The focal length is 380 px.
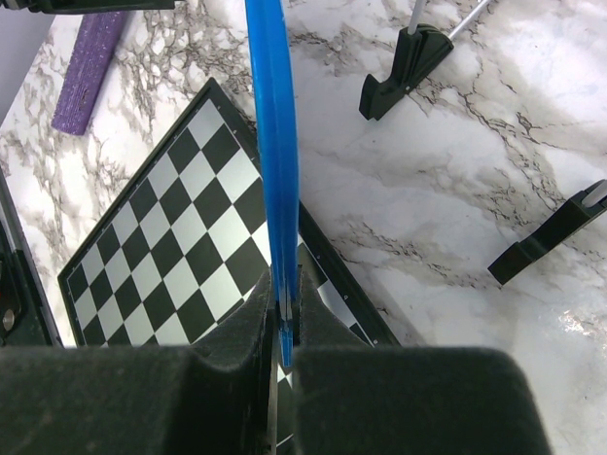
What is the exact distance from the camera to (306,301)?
0.11m

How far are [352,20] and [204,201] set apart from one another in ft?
0.66

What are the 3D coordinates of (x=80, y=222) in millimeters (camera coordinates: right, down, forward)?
(-293, -7, 498)

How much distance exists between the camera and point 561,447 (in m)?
0.21

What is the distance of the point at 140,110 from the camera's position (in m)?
0.46

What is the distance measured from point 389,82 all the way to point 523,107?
88 mm

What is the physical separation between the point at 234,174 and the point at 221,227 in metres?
0.05

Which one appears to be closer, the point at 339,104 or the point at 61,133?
the point at 339,104

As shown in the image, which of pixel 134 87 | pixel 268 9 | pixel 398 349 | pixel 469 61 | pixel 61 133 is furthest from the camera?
pixel 61 133

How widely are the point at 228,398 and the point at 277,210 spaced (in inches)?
1.70

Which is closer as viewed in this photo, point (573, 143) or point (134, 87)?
point (573, 143)

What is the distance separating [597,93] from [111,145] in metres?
0.49

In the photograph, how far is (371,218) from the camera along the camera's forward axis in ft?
0.93

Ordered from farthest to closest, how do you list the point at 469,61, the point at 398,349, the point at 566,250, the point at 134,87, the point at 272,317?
the point at 134,87 > the point at 469,61 > the point at 566,250 > the point at 272,317 > the point at 398,349

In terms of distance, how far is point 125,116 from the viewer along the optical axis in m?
0.47

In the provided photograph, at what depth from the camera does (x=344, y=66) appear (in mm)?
313

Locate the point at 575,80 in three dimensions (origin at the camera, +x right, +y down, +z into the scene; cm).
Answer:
(16.3, -8.9, 22.6)

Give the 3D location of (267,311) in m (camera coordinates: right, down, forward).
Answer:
(-0.009, 0.022, 0.101)

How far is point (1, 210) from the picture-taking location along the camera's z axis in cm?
62.1

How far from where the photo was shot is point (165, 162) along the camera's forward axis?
38.6cm

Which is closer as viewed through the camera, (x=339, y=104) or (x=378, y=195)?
(x=378, y=195)

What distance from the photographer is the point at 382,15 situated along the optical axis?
30.1 cm

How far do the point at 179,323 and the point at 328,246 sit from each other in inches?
6.47
